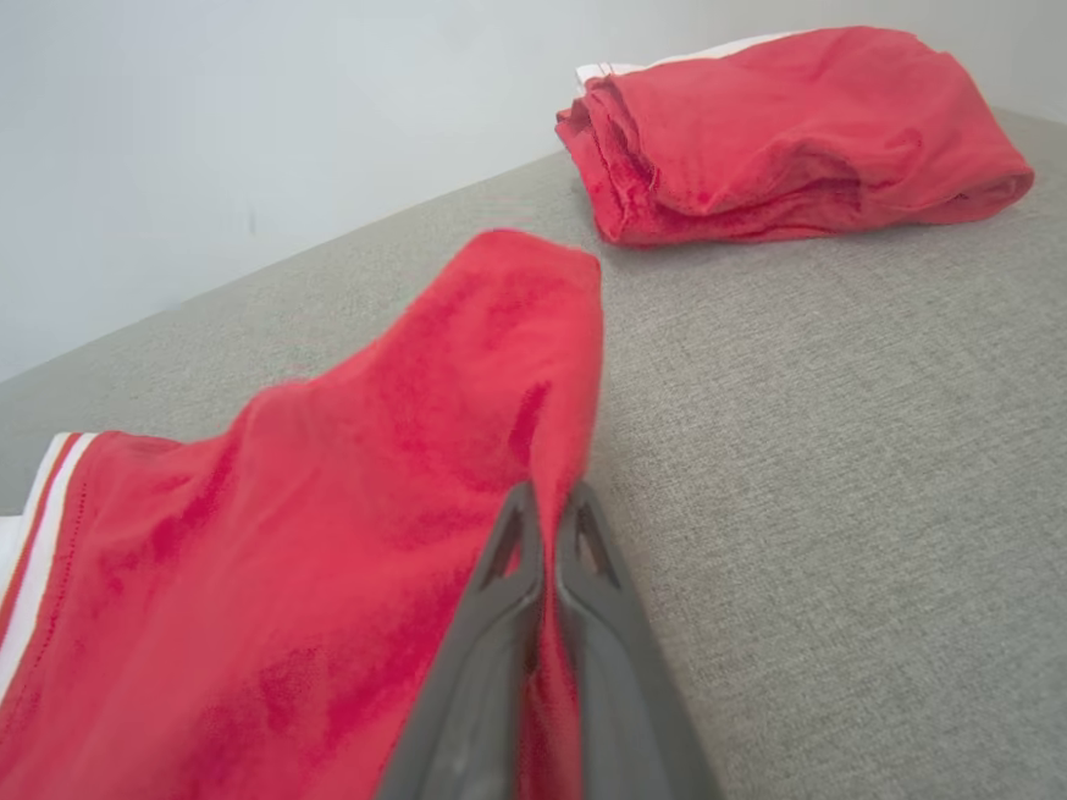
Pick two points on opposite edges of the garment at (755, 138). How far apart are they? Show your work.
Real size ≈ 15.7 cm
Endpoints: (573, 157), (992, 115)
Size in pixels = √((992 - 573)² + (157 - 115)²) = 421 px
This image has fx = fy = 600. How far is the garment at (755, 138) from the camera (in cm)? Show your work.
Depth = focal length · real size / size in pixels = 600 · 15.7 / 421 = 22.4 cm
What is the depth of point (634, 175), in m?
0.237
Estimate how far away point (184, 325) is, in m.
0.350
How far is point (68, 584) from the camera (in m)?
0.167
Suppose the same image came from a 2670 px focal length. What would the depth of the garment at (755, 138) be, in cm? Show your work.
Depth = focal length · real size / size in pixels = 2670 · 15.7 / 421 = 99.6 cm
